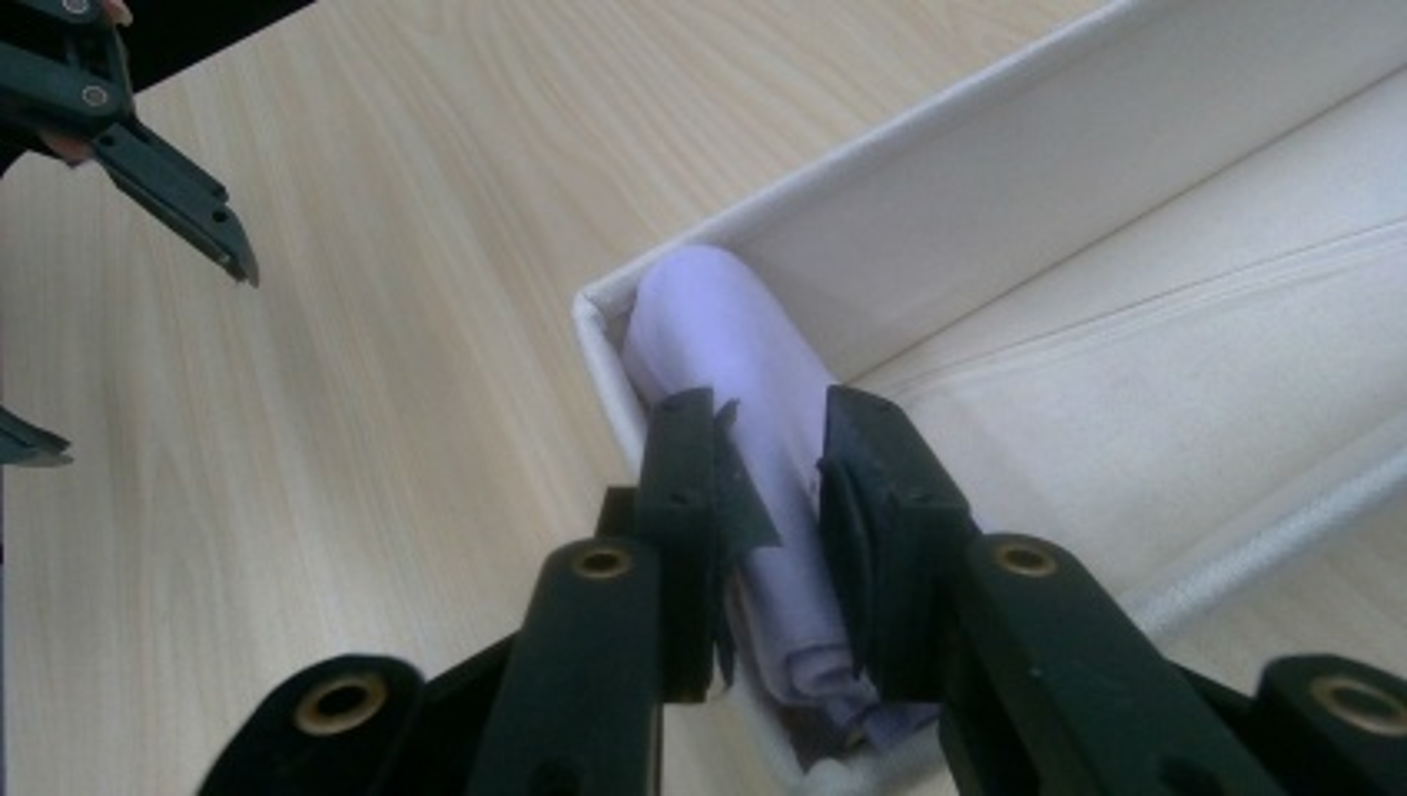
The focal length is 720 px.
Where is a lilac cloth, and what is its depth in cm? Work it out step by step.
Pixel: (715, 339)
Edge pixels: (678, 250), (883, 743)
Apparent size = √((883 - 678)² + (743 - 250)²) = 534 px
Actual size ≈ 7.9 cm
Distance = focal length × actual size / apparent size = 720 × 7.9 / 534 = 10.7 cm
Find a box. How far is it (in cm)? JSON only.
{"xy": [1086, 260], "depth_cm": 22.9}
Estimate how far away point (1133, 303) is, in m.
0.221
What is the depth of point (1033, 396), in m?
0.214
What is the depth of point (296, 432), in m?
0.266
